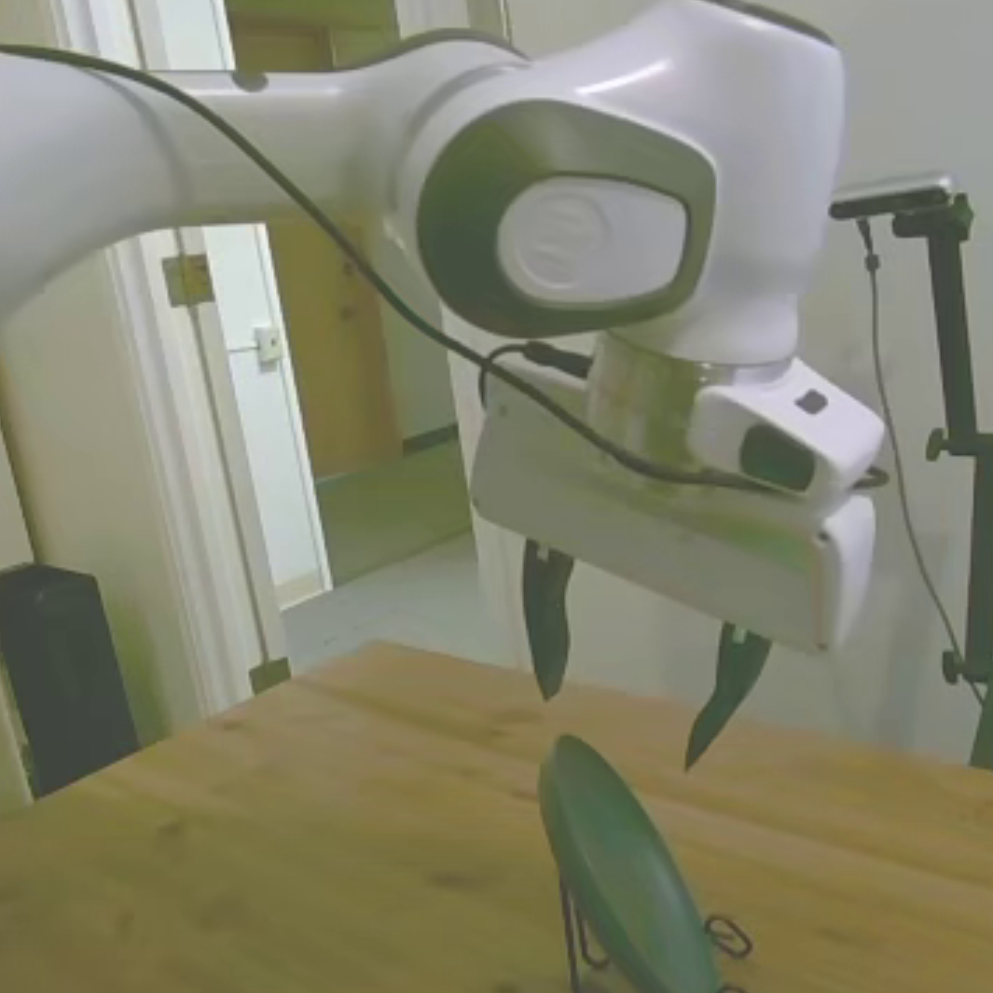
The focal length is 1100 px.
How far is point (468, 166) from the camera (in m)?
0.375
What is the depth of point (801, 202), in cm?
42.1
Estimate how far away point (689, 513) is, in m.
0.501
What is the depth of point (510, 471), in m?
0.545
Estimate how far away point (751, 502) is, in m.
0.475
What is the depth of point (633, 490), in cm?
51.3
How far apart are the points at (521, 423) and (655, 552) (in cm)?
9.0
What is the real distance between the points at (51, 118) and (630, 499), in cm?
28.1
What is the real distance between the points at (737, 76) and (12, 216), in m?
0.252
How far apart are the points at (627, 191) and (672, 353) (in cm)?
8.5
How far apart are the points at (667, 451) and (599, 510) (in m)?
0.068
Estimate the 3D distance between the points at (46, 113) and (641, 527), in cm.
29.5
